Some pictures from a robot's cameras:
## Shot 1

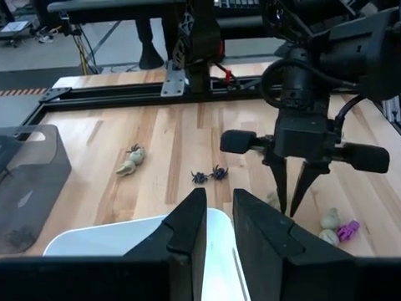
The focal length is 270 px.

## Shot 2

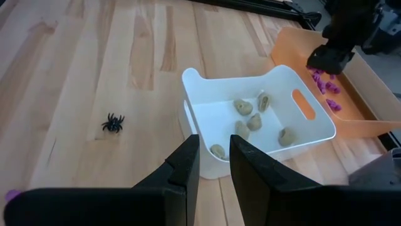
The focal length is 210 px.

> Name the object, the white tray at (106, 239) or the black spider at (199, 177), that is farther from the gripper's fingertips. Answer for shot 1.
The black spider.
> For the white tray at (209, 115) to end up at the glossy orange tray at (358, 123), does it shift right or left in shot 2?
Right.
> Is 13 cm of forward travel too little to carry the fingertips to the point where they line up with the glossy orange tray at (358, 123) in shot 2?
Yes.
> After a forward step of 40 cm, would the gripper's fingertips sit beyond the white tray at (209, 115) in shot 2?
Yes.
